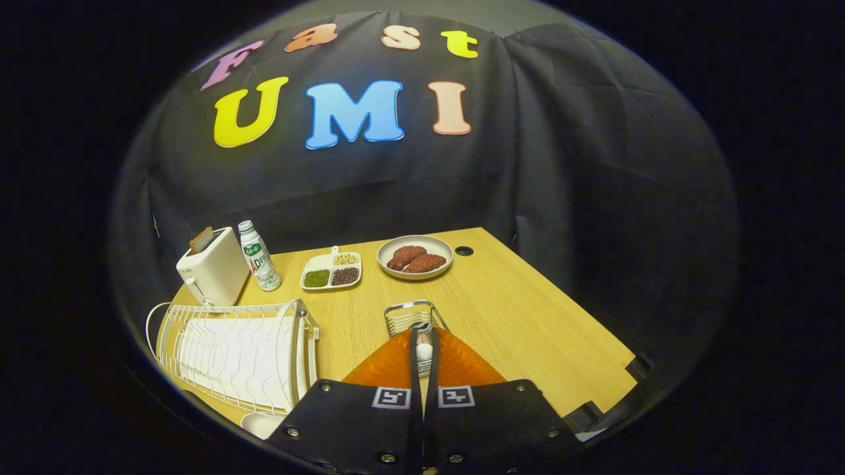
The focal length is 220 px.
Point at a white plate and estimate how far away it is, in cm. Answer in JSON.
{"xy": [436, 246], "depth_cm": 58.6}
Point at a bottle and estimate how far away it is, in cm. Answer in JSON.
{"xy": [256, 254], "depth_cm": 36.1}
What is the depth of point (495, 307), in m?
0.37
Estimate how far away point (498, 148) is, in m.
0.83
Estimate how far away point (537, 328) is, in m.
0.31
